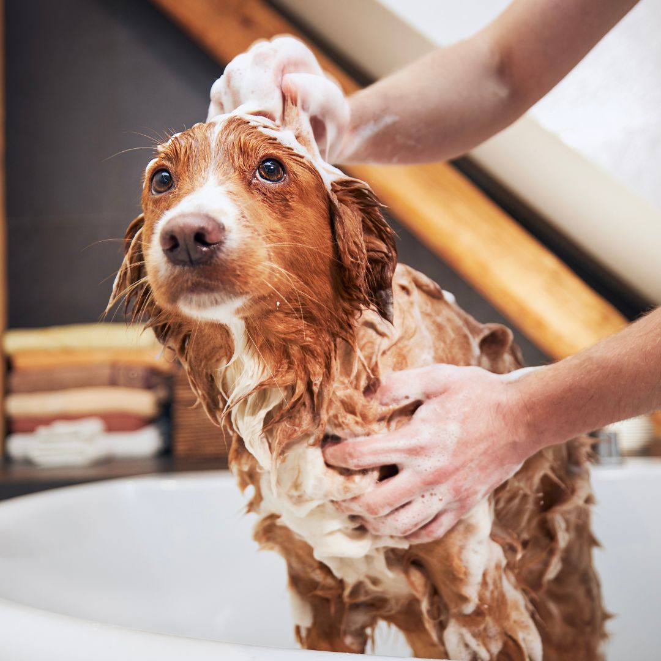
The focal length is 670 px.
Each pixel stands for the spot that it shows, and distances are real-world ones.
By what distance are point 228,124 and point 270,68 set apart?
0.42 ft

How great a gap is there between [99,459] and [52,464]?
0.11 m

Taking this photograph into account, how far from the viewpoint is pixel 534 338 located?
915 millimetres

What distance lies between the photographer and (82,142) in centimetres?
117

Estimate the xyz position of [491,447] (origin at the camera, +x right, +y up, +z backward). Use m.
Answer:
(0.14, -0.10, -0.57)

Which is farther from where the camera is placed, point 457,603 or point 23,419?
point 23,419

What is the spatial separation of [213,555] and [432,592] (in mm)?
714

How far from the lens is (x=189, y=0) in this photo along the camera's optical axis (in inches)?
38.7

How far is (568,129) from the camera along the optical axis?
2.52ft

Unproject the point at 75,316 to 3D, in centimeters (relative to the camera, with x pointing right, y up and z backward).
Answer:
(-68, 4, -180)

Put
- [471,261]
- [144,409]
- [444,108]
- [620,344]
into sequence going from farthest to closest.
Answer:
[144,409] > [471,261] > [444,108] > [620,344]

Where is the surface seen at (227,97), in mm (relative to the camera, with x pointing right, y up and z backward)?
(-96, 219, -632)

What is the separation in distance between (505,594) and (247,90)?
0.52 metres

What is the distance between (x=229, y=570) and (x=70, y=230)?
93cm

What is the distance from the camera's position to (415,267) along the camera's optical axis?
2.43 ft

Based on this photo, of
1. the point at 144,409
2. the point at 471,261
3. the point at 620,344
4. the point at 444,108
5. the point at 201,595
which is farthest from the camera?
the point at 144,409

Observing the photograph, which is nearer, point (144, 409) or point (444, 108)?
point (444, 108)

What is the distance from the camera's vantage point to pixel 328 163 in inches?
27.5

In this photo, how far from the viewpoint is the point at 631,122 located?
72 centimetres

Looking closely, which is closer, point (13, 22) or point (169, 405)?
point (13, 22)

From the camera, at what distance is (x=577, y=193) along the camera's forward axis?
793 millimetres

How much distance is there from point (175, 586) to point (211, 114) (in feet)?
2.84

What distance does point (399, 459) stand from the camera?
57 centimetres
